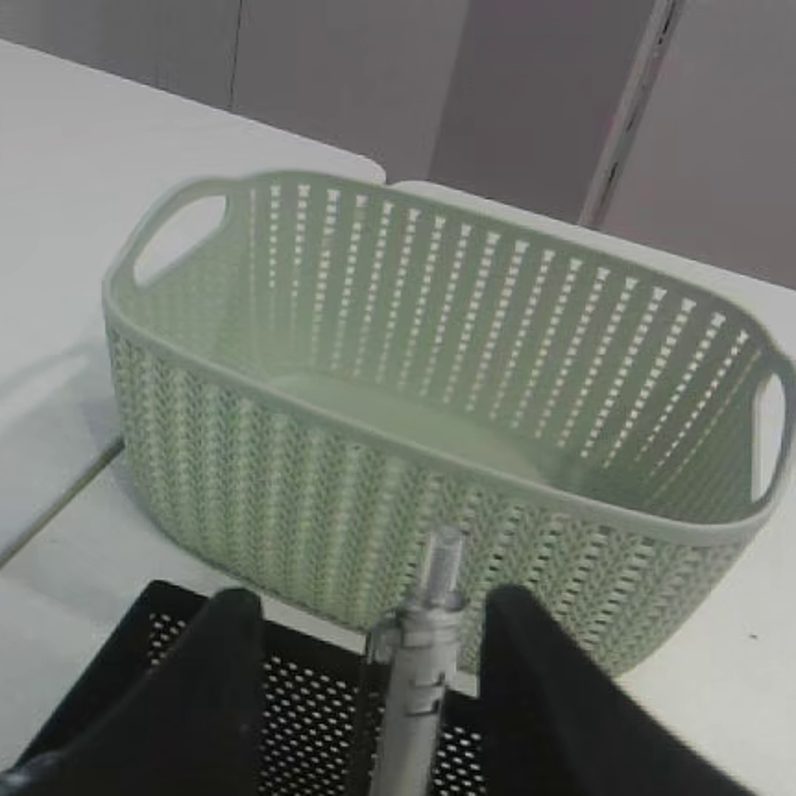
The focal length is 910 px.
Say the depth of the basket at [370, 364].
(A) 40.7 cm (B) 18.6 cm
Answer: A
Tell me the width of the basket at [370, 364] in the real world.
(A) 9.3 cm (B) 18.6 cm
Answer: B
